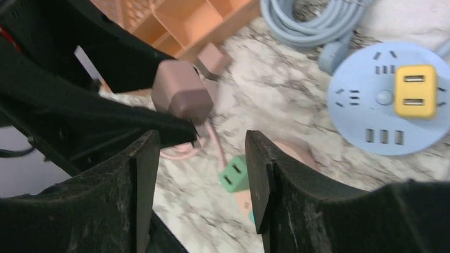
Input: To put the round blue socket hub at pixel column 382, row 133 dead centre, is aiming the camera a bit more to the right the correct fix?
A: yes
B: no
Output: A: yes
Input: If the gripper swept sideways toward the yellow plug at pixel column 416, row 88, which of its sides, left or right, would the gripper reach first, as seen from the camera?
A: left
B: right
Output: A: left
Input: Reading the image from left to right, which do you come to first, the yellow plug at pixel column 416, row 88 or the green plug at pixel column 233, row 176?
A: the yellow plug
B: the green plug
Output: B: the green plug
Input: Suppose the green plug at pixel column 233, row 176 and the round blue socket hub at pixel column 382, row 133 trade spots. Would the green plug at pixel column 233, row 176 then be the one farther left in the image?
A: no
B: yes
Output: A: no
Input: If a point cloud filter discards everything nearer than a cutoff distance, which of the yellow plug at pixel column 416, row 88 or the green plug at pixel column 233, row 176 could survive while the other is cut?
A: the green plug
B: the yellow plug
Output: A: the green plug
